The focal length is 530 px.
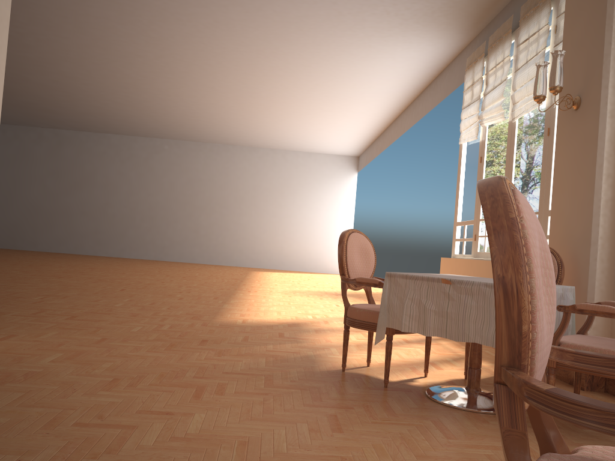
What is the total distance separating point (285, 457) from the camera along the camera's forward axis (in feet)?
6.43

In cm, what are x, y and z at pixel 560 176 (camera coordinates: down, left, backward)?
(-45, -186, -392)

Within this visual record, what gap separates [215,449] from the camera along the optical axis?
198cm

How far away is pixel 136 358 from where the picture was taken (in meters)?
3.35

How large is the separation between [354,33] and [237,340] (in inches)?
213

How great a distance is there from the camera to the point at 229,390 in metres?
2.79

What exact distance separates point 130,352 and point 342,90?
8.35 m

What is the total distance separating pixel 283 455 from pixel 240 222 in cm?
1585

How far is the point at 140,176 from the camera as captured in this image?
57.2ft

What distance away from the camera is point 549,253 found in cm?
101

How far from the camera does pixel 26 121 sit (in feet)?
53.9

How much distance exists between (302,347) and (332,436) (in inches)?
75.8

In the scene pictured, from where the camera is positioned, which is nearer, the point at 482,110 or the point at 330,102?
the point at 482,110

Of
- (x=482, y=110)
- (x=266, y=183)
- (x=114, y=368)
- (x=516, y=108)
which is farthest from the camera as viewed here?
(x=266, y=183)

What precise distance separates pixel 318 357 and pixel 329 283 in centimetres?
865

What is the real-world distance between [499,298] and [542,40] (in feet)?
17.7

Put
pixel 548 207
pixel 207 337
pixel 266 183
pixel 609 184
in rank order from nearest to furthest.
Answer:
pixel 609 184, pixel 207 337, pixel 548 207, pixel 266 183

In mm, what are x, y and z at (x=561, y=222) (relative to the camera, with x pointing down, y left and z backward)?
(-101, -1838, -3848)

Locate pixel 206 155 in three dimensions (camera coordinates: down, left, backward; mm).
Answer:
(-2704, 3343, -17591)

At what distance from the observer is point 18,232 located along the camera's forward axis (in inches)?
675

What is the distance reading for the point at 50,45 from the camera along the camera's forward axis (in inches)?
371

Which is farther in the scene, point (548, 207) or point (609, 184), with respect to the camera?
point (548, 207)

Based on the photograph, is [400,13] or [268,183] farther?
[268,183]
